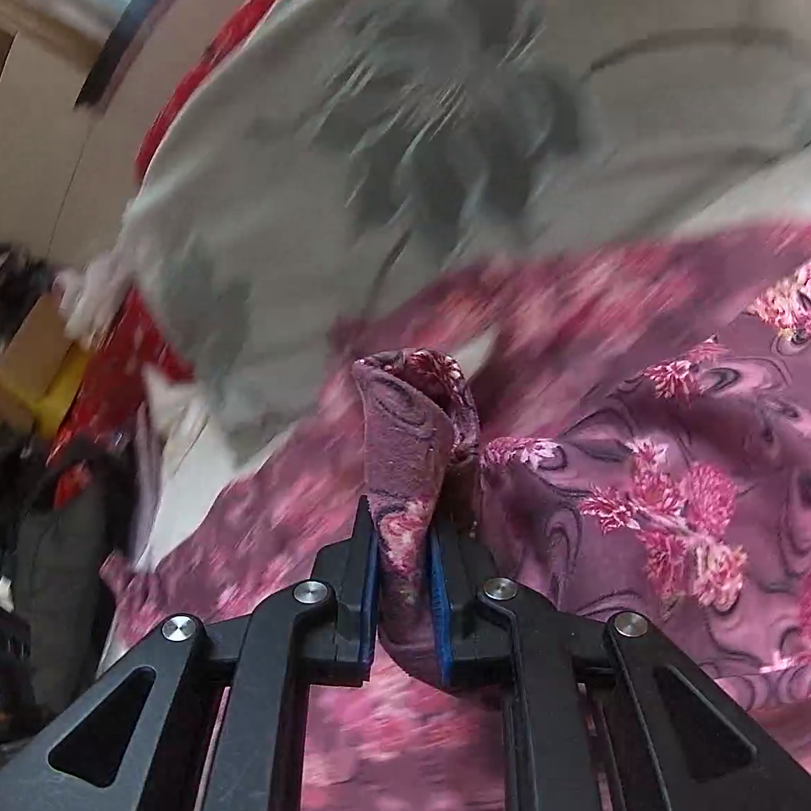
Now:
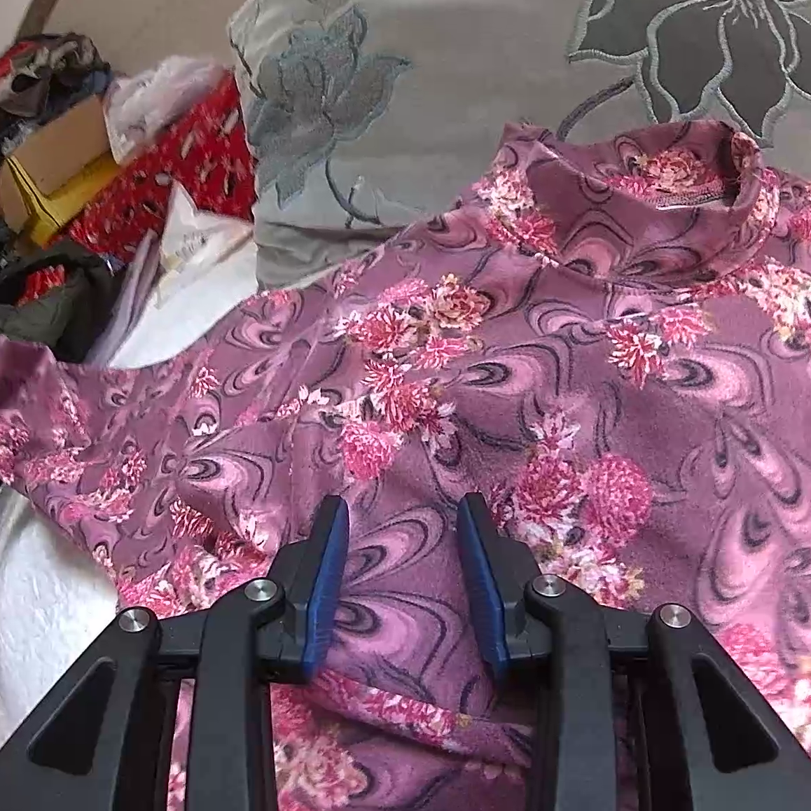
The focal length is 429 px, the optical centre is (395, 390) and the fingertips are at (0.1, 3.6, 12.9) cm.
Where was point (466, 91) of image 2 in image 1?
[296, 297]
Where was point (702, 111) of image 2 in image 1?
[469, 236]
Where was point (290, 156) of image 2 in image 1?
[210, 366]
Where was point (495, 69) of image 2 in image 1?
[306, 269]
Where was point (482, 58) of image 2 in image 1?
[294, 266]
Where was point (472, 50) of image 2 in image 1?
[285, 262]
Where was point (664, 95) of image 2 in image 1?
[441, 226]
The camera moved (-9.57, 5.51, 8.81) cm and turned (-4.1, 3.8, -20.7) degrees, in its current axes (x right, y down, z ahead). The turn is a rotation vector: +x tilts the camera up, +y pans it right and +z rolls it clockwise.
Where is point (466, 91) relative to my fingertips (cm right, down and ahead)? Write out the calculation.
Same point in image 1: (296, 297)
Lens distortion: too large to triangulate
Depth by eye ≈ 19.2 cm
Right of the camera ≈ 3.9 cm
Down from the camera ≈ -16.5 cm
Offset = (right, down, depth) − fingertips = (3.9, -16.5, 19.2) − (0.1, 3.6, 12.9) = (3.8, -20.1, 6.3) cm
Between the fingers? no
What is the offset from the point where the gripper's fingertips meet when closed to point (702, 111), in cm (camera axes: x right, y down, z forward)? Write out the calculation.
Same point in image 1: (469, 236)
Lens distortion: too large to triangulate
Depth by eye ≈ 13.9 cm
Right of the camera ≈ 15.5 cm
Down from the camera ≈ -14.2 cm
Offset = (right, down, depth) − fingertips = (15.5, -14.2, 13.9) − (0.1, 3.6, 12.9) = (15.4, -17.8, 1.0) cm
Between the fingers? no
